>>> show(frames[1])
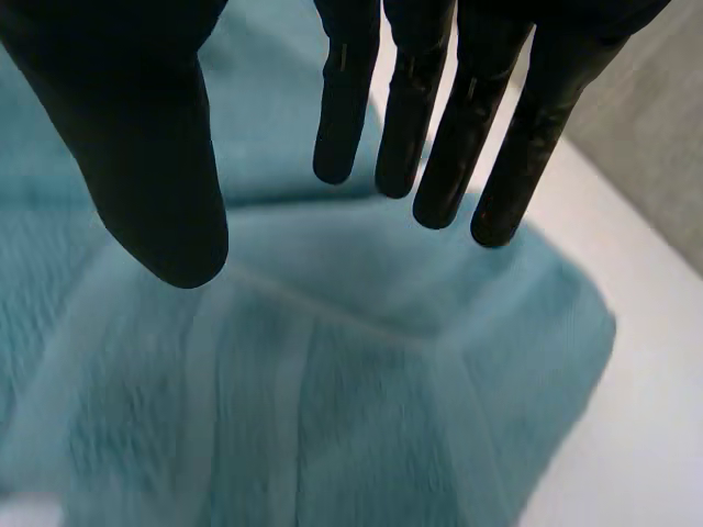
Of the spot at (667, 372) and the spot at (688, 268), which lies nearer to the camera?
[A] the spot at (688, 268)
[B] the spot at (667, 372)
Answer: B
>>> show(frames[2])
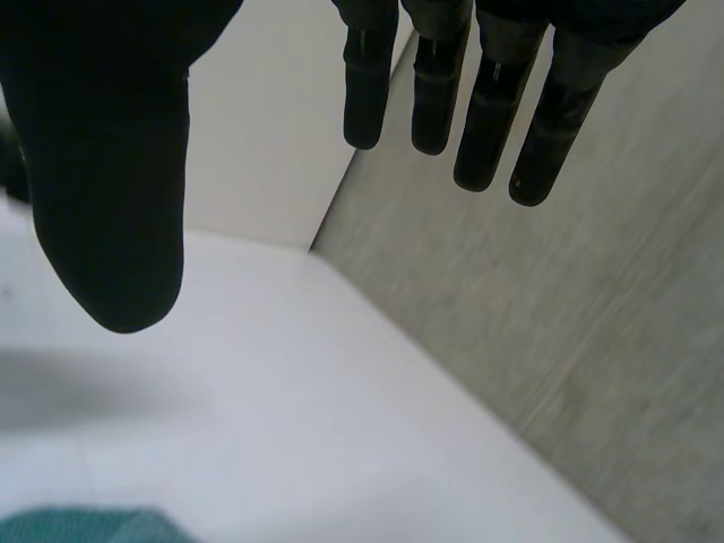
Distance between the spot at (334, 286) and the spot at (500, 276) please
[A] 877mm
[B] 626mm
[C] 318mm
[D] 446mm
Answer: C
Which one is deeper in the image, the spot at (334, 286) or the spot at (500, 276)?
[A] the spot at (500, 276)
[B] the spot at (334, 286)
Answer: B
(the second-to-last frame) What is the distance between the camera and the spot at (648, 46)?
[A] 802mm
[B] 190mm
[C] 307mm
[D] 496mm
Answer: D
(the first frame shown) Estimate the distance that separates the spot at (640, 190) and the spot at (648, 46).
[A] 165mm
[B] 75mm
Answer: A
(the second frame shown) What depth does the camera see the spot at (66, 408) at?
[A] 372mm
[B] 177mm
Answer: A
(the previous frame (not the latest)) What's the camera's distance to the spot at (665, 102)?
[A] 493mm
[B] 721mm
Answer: A
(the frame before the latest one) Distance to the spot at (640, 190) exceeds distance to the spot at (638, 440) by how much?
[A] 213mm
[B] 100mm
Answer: A
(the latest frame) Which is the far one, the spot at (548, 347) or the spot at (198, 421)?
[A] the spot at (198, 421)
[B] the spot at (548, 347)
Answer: B
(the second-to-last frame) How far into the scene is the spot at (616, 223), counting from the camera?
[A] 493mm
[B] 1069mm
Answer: A
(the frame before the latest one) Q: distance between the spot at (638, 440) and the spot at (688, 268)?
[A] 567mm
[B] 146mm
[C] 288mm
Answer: C
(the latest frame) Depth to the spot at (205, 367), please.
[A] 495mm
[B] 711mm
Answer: A
